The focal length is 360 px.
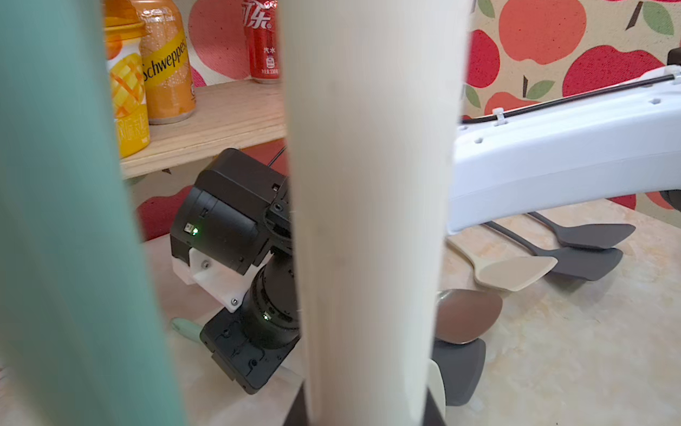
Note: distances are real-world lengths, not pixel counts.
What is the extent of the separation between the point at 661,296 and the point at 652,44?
1.316 ft

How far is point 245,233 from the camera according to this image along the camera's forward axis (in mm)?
233

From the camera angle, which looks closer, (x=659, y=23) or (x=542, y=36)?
(x=659, y=23)

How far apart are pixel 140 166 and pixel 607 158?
33.5cm

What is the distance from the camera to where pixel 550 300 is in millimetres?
467

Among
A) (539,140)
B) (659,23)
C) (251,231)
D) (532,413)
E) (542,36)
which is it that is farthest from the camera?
(542,36)

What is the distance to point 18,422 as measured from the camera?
14.61 inches

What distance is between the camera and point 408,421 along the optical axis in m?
0.061

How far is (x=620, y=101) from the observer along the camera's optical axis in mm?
181

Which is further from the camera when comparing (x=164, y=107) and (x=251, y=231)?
(x=164, y=107)

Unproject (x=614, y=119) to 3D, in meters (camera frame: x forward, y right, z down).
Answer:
(0.170, 0.138, -0.044)

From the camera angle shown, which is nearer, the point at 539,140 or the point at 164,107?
the point at 539,140

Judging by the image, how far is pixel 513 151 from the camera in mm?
175

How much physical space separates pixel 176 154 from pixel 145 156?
0.079 ft

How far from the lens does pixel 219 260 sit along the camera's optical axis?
0.806 feet

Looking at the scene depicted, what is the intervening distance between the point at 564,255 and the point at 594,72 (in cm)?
37.7

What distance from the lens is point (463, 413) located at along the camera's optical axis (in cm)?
36.0

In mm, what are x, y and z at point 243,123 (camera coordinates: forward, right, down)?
(390, -103, -91)

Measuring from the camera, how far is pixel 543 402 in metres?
0.364

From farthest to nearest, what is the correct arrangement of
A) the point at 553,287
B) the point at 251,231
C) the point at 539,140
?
the point at 553,287 → the point at 251,231 → the point at 539,140

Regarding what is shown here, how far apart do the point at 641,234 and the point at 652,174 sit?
1.758ft

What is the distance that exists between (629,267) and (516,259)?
0.560 feet

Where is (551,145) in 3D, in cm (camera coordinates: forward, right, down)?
(17.3, 10.6, -3.2)
